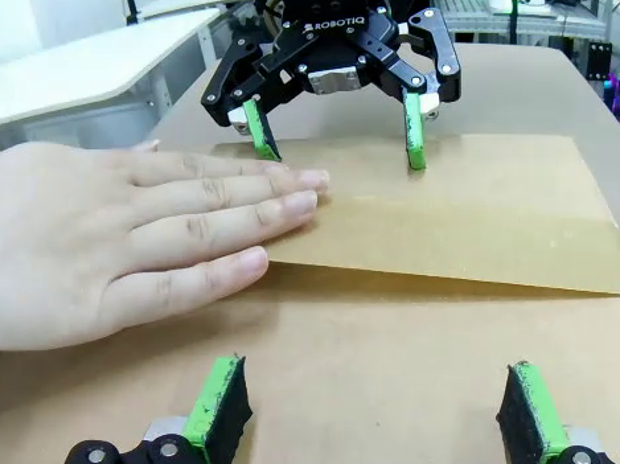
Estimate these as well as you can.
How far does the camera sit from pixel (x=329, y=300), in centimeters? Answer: Approximately 19.6 cm
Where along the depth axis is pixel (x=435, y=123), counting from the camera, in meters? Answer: Approximately 0.519 m
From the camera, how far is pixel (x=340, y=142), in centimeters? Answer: Approximately 30.4 cm
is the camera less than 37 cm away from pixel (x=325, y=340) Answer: Yes
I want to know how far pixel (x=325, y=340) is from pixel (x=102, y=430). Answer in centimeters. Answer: Approximately 9.2 cm
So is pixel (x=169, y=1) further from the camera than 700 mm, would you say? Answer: Yes
